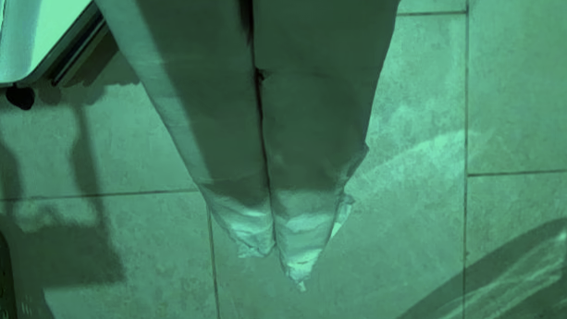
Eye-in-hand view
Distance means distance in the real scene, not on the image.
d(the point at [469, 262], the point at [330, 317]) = 19 centimeters
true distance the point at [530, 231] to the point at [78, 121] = 57 centimeters
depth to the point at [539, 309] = 74 centimeters
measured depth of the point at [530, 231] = 73 centimeters
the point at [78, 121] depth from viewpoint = 73 centimeters
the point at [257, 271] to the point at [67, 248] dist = 23 centimeters
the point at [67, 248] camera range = 75 centimeters
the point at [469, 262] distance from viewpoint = 74 centimeters
